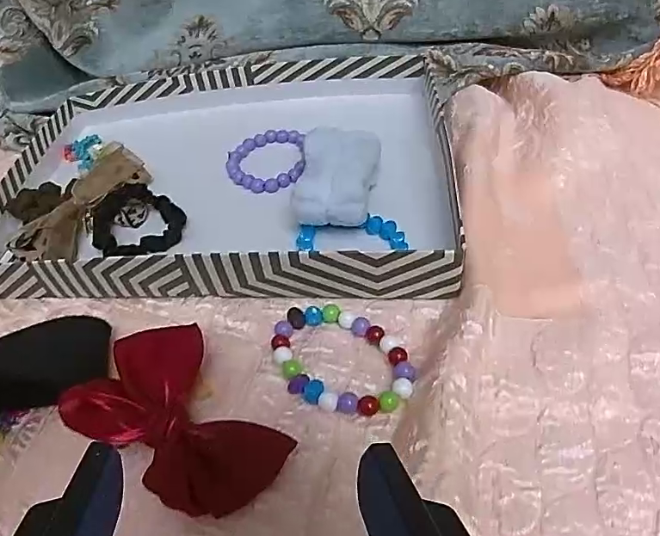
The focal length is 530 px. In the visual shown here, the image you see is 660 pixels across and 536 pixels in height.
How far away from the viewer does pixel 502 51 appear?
42.7 cm

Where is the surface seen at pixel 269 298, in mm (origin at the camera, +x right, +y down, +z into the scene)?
(-33, 17, 291)

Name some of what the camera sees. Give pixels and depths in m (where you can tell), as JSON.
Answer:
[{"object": "purple bead bracelet", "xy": [267, 159]}, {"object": "blue bead bracelet", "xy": [353, 231]}, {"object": "dark red bow", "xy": [180, 434], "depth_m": 0.214}, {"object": "multicoloured bead bracelet", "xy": [343, 360]}]

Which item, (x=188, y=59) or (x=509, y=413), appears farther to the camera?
(x=188, y=59)

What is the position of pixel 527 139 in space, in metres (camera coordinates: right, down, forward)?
(0.149, -0.097, 0.371)

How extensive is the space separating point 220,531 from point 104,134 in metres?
0.382

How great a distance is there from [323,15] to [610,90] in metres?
0.265

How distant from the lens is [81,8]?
48.0 cm

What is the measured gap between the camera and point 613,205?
324mm

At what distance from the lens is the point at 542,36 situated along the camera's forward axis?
1.452ft

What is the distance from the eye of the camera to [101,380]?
0.230 metres

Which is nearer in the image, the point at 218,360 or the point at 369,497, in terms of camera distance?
the point at 369,497

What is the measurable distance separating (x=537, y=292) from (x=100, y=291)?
25.3cm

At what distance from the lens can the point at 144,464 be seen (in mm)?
221

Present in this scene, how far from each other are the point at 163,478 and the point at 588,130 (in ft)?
1.209

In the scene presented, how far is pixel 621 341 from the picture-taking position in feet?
0.808

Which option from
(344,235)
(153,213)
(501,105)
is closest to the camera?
(344,235)

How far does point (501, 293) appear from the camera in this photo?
0.902 feet
